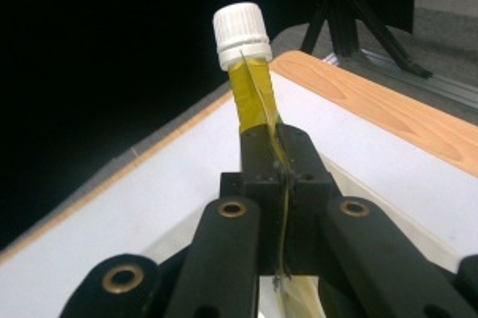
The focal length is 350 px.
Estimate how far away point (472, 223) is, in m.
0.245
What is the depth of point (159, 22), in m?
1.102
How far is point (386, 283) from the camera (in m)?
0.051
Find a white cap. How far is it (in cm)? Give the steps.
Position in the image: (242, 34)
Edges: (215, 40), (265, 29)
Span in pixels = √((265 − 215)² + (40 − 29)²) = 51 px
True span ≈ 1.7 cm
Depth = focal length × true span ÷ span in pixels = 350 × 1.7 ÷ 51 = 11.7 cm
